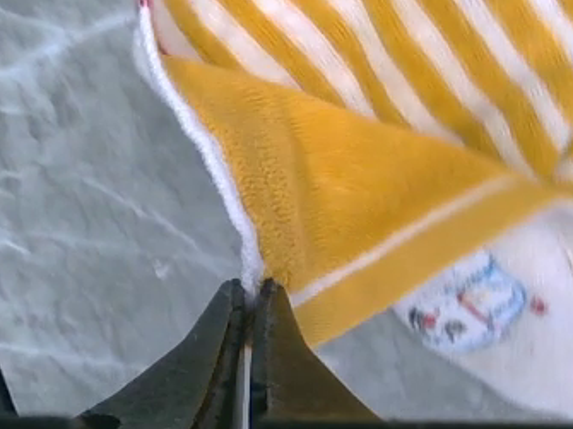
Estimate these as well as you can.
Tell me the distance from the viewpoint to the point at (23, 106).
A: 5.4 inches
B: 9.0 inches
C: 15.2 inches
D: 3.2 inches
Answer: B
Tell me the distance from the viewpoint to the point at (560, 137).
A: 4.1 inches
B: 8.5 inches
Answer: B
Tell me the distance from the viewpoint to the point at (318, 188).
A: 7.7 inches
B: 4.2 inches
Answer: A
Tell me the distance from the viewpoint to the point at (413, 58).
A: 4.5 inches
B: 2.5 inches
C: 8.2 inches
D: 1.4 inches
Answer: C
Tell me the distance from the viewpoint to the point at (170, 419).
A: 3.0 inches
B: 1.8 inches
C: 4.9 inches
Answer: A
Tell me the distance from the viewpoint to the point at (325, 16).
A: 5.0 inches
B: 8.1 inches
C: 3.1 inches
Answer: B
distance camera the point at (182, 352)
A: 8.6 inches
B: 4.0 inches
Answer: B
